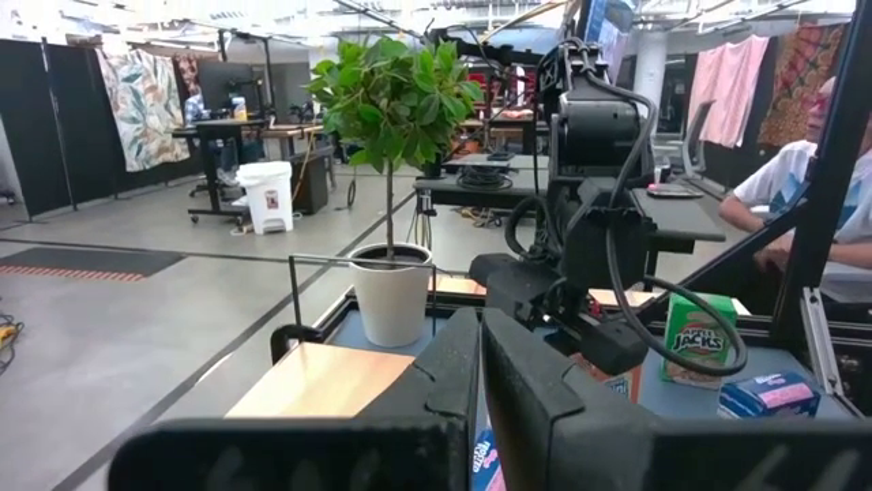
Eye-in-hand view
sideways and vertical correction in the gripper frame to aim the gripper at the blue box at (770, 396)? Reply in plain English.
It's 282 mm right and 198 mm down.
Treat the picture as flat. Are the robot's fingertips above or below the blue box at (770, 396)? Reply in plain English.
In the picture, the robot's fingertips are above the blue box at (770, 396).
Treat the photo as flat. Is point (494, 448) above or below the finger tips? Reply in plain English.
Point (494, 448) appears below the finger tips in the photo.
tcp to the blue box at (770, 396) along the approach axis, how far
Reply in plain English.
223 mm along the approach axis.
